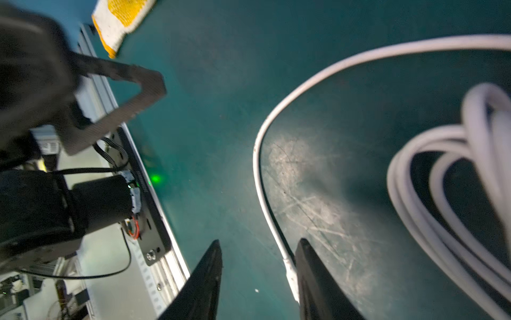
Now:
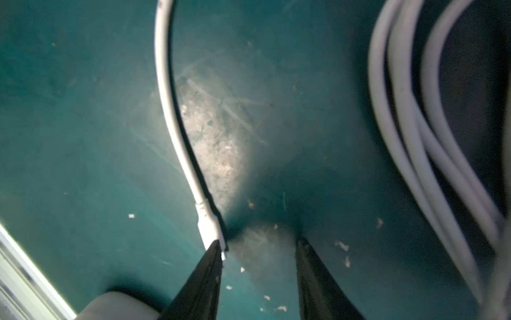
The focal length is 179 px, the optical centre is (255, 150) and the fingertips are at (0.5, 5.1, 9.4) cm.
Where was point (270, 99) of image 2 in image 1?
[340, 231]
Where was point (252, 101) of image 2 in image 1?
[328, 230]
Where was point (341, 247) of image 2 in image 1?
out of view
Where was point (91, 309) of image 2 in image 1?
out of view
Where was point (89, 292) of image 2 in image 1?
out of view
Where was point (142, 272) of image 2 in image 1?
out of view
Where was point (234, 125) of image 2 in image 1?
[317, 243]
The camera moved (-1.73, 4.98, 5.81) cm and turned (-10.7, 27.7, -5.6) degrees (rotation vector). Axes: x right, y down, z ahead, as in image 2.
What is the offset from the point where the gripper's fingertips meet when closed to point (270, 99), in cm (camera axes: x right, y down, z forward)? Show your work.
In image 1: (340, 231)
Lens distortion: small, but non-square pixels can throw off triangulation
Depth by eye ~ 8.2 cm
Right of the camera ~ 0.7 cm
Down from the camera ~ -2.1 cm
From the fingertips = (right, down, depth) - fingertips = (0.7, -2.1, 8.2) - (0.5, 5.1, 9.4) = (0.2, -7.2, -1.2) cm
Between the fingers? no
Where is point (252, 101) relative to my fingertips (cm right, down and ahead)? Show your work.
In image 1: (328, 230)
Lens distortion: small, but non-square pixels can throw off triangulation
Depth by eye ~ 8.3 cm
Right of the camera ~ -0.2 cm
Down from the camera ~ -2.1 cm
From the fingertips = (right, down, depth) - fingertips = (-0.2, -2.1, 8.3) - (0.5, 5.1, 9.4) = (-0.7, -7.2, -1.1) cm
Between the fingers? no
